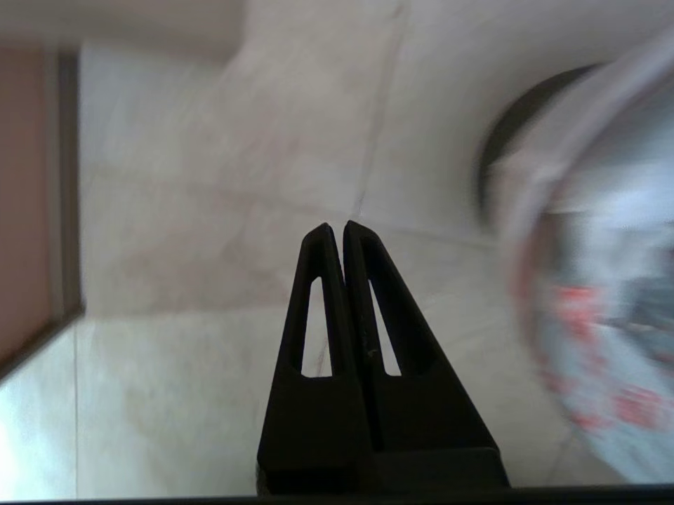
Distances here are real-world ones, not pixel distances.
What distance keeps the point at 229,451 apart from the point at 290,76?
18.66 inches

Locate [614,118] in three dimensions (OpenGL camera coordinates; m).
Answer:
(0.108, 0.053, -0.186)

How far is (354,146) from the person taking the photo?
0.460m

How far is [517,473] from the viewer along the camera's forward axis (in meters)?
0.582

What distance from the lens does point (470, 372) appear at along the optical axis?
535mm

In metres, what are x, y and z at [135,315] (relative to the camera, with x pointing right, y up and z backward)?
(-0.247, -0.077, -0.535)

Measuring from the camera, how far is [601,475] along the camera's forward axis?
1.910 feet

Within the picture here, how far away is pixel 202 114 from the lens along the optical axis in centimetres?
45.5

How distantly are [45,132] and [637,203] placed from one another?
0.472 meters

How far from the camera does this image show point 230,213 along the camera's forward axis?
0.487m

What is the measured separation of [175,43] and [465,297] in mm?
372

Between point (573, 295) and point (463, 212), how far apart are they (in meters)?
0.280

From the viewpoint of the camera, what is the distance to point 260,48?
0.435 m

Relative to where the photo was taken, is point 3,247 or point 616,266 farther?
point 3,247

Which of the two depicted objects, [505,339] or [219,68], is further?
[505,339]

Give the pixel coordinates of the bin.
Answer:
[508, 134]

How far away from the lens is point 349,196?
0.475 meters
